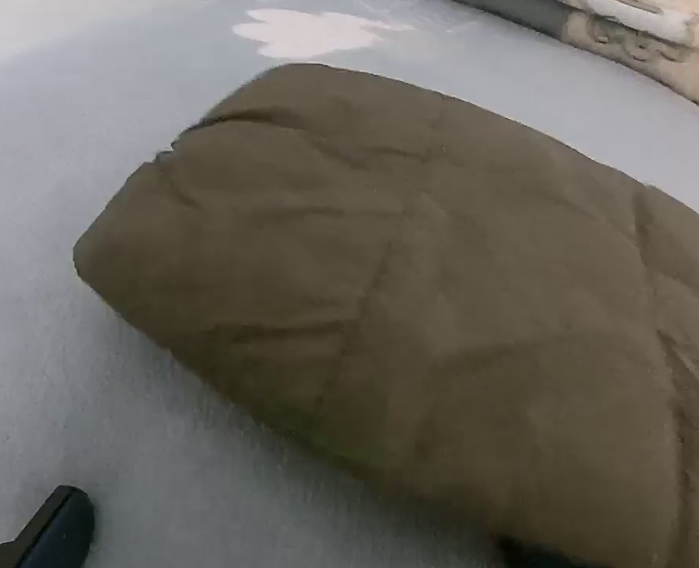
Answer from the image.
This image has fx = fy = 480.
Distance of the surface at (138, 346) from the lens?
Roughly 12.1 centimeters.
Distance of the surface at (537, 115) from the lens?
Roughly 24.6 centimeters.
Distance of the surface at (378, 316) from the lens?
Roughly 9.0 centimeters.
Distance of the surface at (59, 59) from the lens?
Roughly 29.0 centimeters.
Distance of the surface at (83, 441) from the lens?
Roughly 10.0 centimeters.
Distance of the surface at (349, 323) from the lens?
Roughly 8.9 centimeters.
